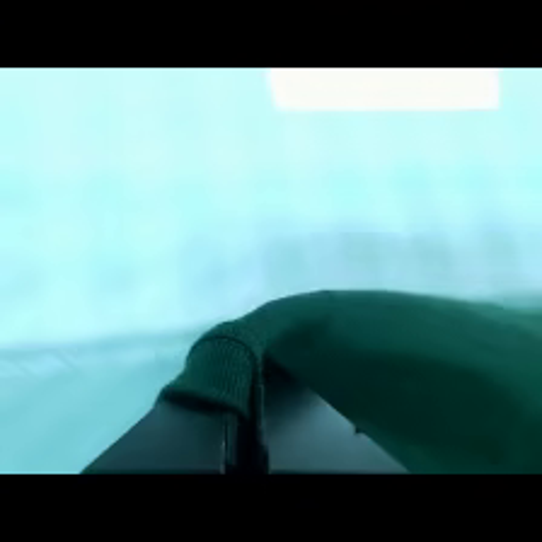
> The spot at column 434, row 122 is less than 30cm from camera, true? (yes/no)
no
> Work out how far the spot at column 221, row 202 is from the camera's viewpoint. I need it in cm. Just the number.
54.4
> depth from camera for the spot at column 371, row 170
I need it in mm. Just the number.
594
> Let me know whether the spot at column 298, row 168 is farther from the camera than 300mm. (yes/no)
yes
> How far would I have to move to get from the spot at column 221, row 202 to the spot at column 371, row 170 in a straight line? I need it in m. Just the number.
0.163
